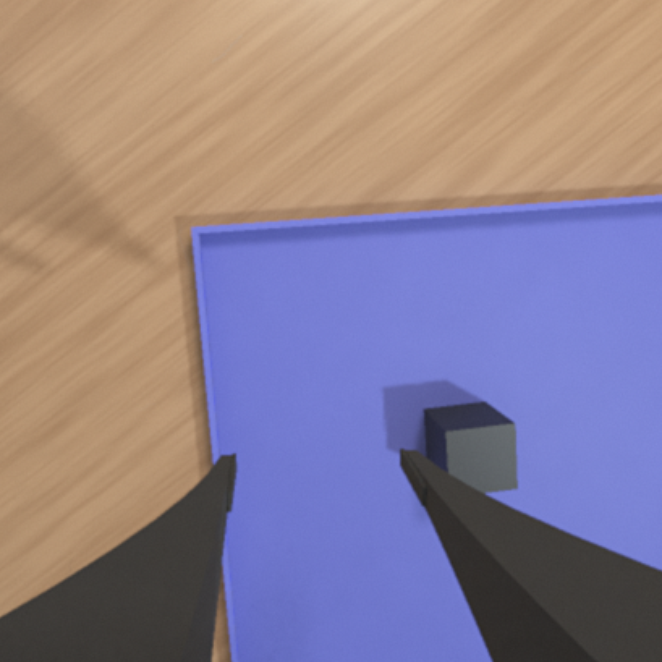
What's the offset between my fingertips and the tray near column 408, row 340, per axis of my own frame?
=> 1.7 inches to the right, 0.3 inches up, 3.7 inches forward.
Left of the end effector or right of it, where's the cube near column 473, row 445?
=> Right.
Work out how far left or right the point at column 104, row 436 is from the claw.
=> 3.0 inches to the left.
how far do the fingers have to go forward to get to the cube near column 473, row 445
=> 2.7 inches.
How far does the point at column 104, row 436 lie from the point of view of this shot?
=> 8.6 inches.
